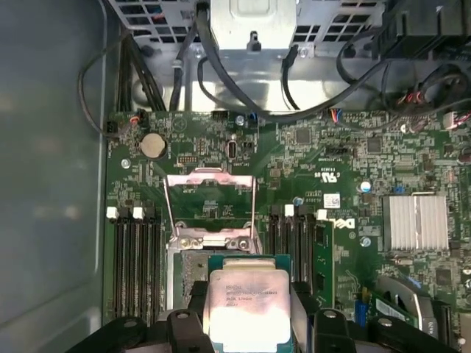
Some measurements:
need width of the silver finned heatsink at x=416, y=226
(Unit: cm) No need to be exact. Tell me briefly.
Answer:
Somewhere near 5cm.
